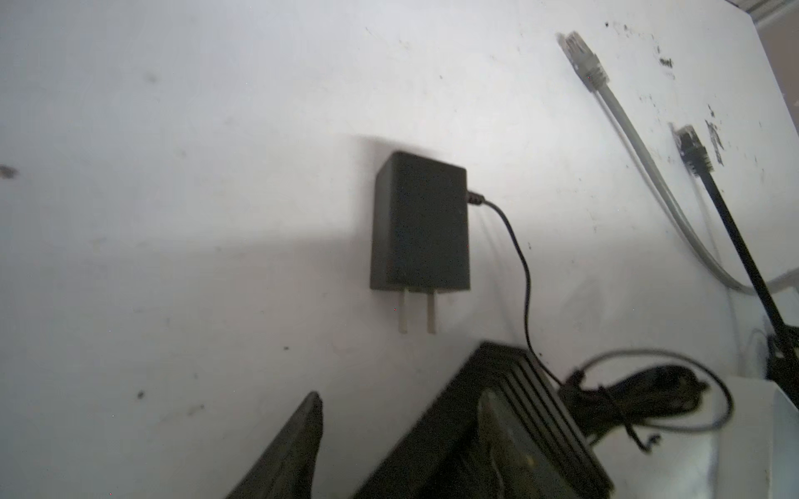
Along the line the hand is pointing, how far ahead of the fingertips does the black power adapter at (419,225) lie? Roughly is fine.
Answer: About 4 cm
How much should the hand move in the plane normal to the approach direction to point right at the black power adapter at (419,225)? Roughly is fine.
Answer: 1 cm to the right, 5 cm up
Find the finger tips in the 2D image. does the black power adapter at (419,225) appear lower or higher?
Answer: Higher
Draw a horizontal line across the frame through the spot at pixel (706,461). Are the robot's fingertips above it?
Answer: Yes
